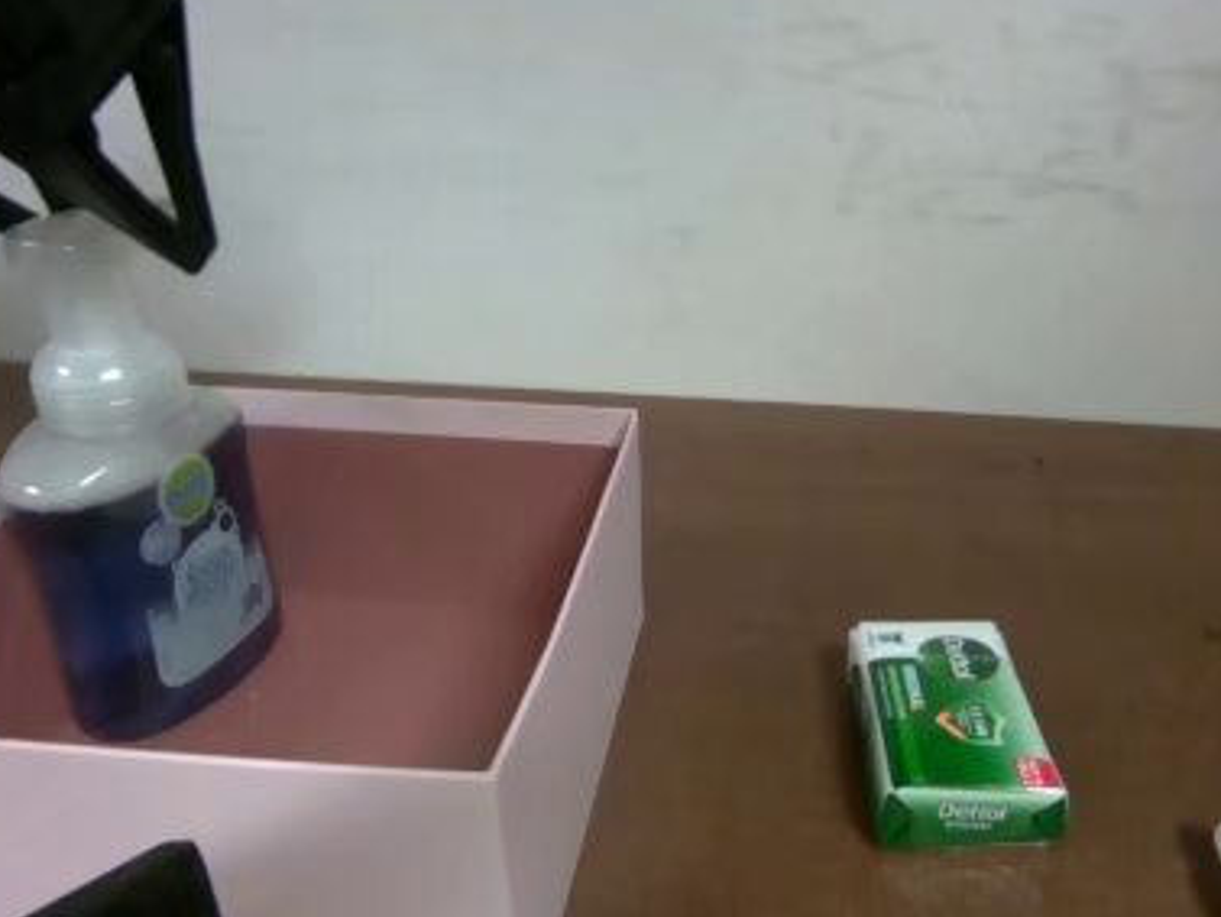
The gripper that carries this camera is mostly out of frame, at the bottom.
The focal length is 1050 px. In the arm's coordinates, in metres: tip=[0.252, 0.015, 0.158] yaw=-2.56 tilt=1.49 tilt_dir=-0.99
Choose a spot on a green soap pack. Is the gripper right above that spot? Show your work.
Green soap pack: pixel (966, 776)
Where the gripper would land: below the picture
Gap right in the picture ≈ 0.075 m
Gap up in the picture ≈ 0.172 m
Picture right, in the arm's axes = (cos(yaw), sin(yaw)) = (cos(-2.56), sin(-2.56)) = (-0.836, -0.549)
Picture up, in the arm's axes = (-sin(yaw), cos(yaw)) = (0.549, -0.836)
Move = gap right * picture right + gap up * picture up = 0.075 * (-0.836, -0.549) + 0.172 * (0.549, -0.836) = (0.032, -0.185) m
Target = tip + move = (0.252, 0.015) + (0.032, -0.185) = (0.284, -0.170) m
Length of the move = sqrt(0.032^2 + (-0.185)^2) = 0.188 m
Lined up (within 0.02 m)? 0.188 >= 0.02, so no
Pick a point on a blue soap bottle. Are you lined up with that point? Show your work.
Blue soap bottle: pixel (124, 471)
Where the gripper would land: below the picture
Gap right in the picture ≈ -0.183 m
Gap up in the picture ≈ 0.219 m
Picture right, in the arm's axes = (cos(yaw), sin(yaw)) = (cos(-2.56), sin(-2.56)) = (-0.836, -0.549)
Picture up, in the arm's axes = (-sin(yaw), cos(yaw)) = (0.549, -0.836)
Move = gap right * picture right + gap up * picture up = -0.183 * (-0.836, -0.549) + 0.219 * (0.549, -0.836) = (0.273, -0.083) m
Target = tip + move = (0.252, 0.015) + (0.273, -0.083) = (0.525, -0.068) m
Length of the move = sqrt(0.273^2 + (-0.083)^2) = 0.285 m
Lined up (within 0.02 m)? 0.285 >= 0.02, so no
